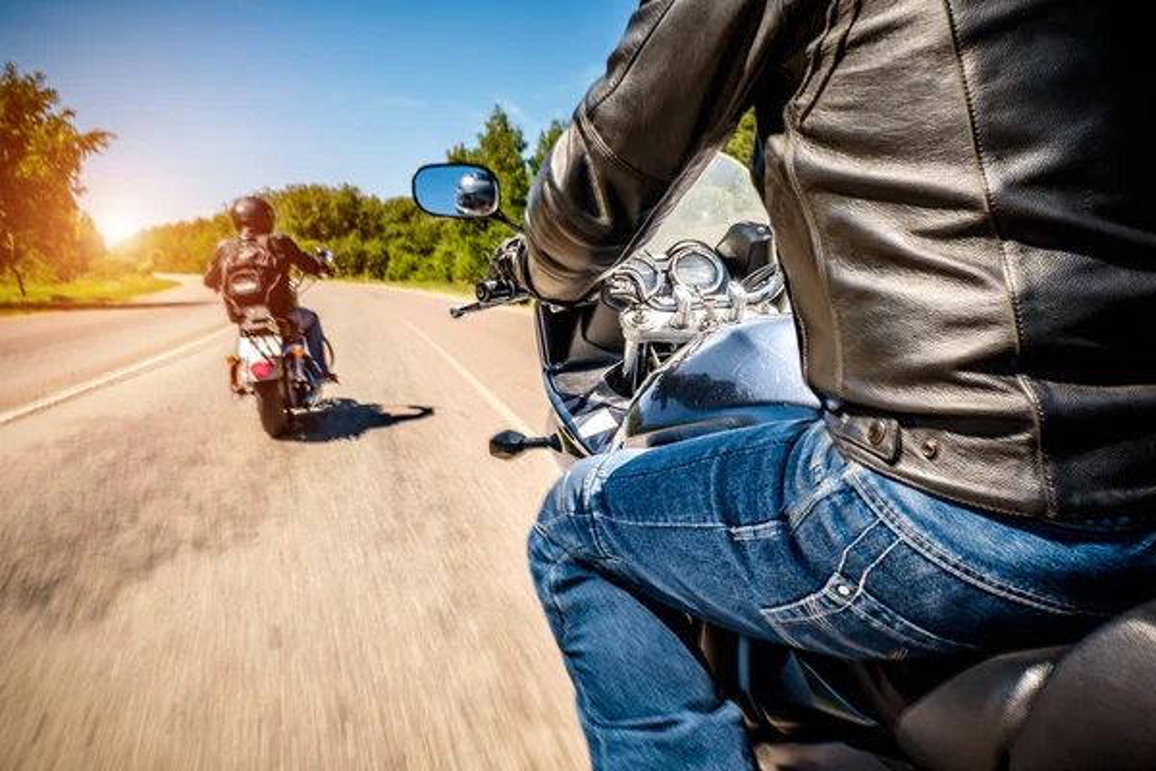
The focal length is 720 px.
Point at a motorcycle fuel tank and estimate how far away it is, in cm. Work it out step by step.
Pixel: (723, 384)
Edge pixels: (623, 425), (798, 355)
Span in the image = √((798 - 623)² + (425 - 355)²) = 188 px
Real span ≈ 27.6 cm
Depth = focal length · real span / span in the image = 720 · 27.6 / 188 = 105.7 cm
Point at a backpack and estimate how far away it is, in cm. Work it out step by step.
Pixel: (249, 276)
Edge pixels: (237, 317), (261, 236)
Span in the image = √((261 - 237)² + (317 - 236)²) = 84 px
Real span ≈ 36.4 cm
Depth = focal length · real span / span in the image = 720 · 36.4 / 84 = 312.0 cm
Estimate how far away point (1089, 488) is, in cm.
61.5
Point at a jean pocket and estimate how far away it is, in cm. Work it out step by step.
Pixel: (854, 625)
Edge pixels: (763, 610), (975, 648)
Span in the image = √((975 - 763)² + (648 - 610)²) = 215 px
Real span ≈ 21.1 cm
Depth = focal length · real span / span in the image = 720 · 21.1 / 215 = 70.7 cm
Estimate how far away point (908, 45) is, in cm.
60.5
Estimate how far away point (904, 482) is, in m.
0.672
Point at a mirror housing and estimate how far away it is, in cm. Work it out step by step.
Pixel: (457, 191)
Edge pixels: (413, 184), (499, 197)
Span in the image = √((499 - 413)² + (197 - 184)²) = 87 px
Real span ≈ 16.1 cm
Depth = focal length · real span / span in the image = 720 · 16.1 / 87 = 133.2 cm
